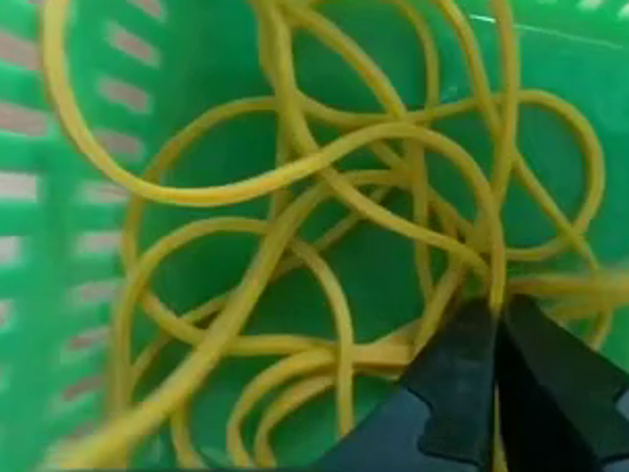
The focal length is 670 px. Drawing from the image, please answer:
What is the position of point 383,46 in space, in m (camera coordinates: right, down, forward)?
(0.012, -0.033, 0.114)

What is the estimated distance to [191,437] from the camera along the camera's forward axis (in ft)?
0.386

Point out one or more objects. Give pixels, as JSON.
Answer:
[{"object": "yellow rubber band strand", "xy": [491, 243]}]

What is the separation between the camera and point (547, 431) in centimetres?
6.9

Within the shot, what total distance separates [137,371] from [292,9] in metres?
0.062

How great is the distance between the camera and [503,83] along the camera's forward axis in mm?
102

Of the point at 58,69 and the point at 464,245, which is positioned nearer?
the point at 58,69

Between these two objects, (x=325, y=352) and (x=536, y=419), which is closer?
(x=536, y=419)

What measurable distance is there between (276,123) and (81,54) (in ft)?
0.113

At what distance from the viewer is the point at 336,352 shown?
0.364 feet

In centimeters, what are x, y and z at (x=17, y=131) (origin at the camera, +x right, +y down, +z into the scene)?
(-3.2, -1.2, 8.1)

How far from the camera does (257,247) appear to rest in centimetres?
11.6

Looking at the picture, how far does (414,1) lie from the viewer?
4.37 inches

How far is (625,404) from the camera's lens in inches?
2.56

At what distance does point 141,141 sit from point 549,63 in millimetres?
69

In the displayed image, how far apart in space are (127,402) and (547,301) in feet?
0.226

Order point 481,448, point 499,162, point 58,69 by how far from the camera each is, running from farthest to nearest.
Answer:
point 499,162, point 58,69, point 481,448

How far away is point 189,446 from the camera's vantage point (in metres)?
0.115
